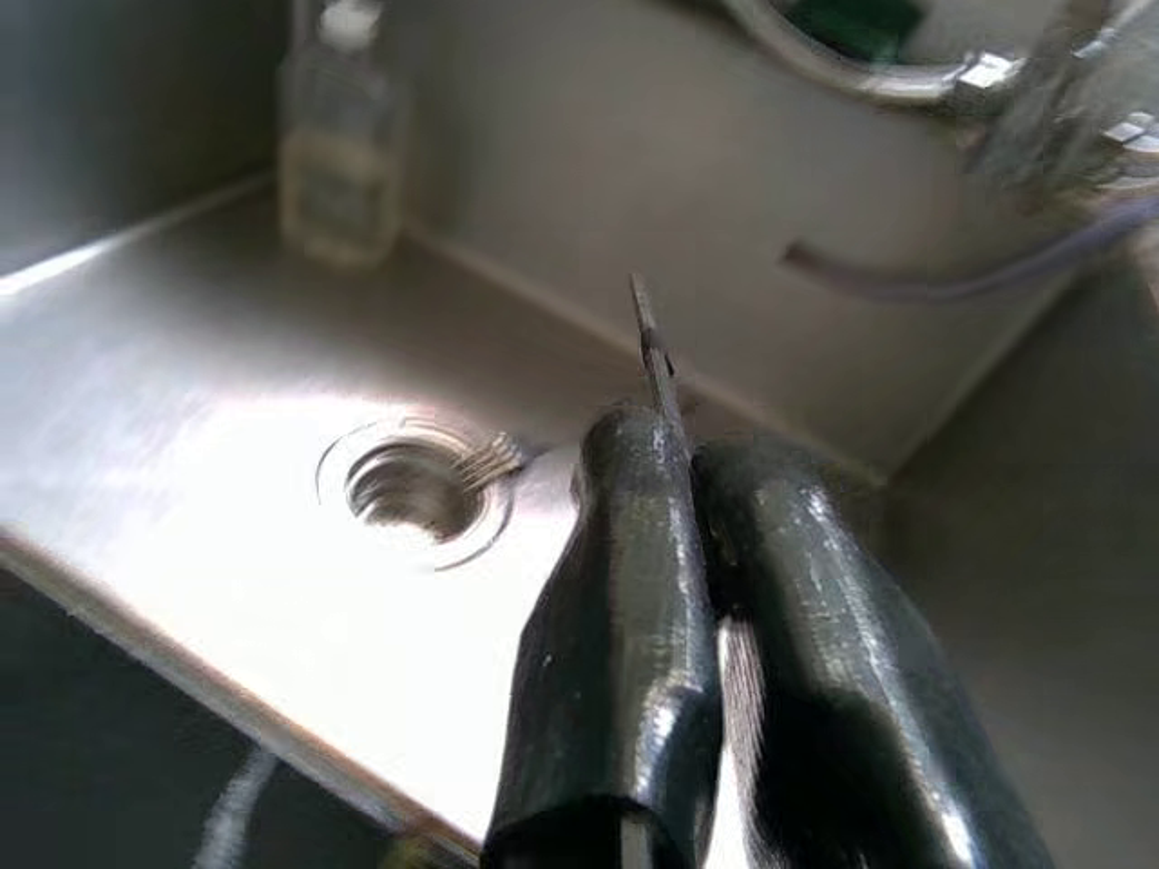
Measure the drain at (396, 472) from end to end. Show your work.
Actual size: about 10.8 cm
Opposite edges: (331, 445), (506, 517)
Size in the image = sqrt((506 - 331)^2 + (517 - 445)^2) = 189 px
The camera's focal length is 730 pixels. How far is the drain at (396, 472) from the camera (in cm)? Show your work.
Distance from the camera = focal length * actual size / size in the image = 730 * 10.8 / 189 = 41.7 cm
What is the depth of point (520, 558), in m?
0.41
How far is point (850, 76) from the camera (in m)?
0.37
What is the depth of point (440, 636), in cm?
36.0
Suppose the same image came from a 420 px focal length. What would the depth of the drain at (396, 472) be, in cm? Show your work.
Distance from the camera = focal length * actual size / size in the image = 420 * 10.8 / 189 = 24.0 cm
